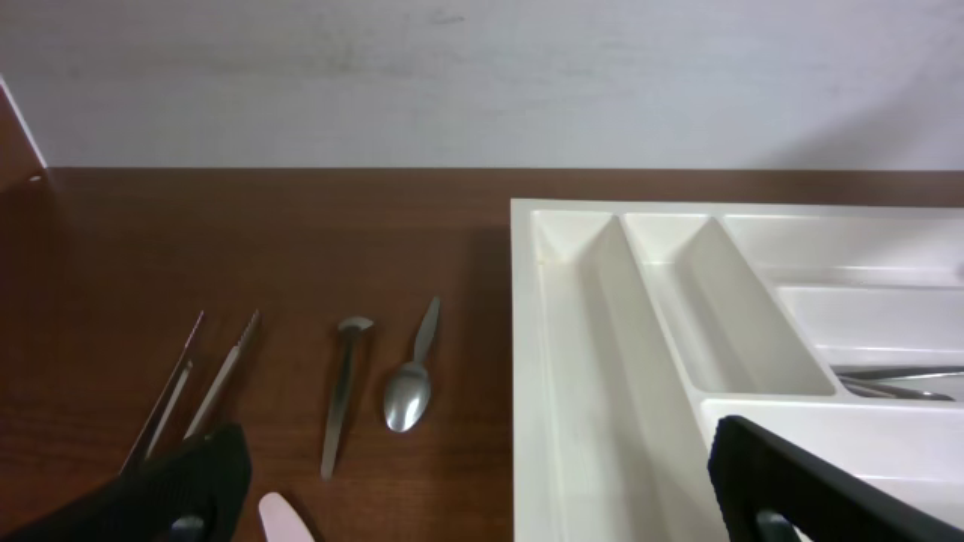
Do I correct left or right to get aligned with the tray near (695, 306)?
Right.
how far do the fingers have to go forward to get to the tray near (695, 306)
Around 0.273 m.
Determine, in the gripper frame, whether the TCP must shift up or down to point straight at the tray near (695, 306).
Down.
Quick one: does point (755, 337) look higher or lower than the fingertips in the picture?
Higher.
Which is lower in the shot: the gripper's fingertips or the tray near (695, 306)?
The gripper's fingertips.
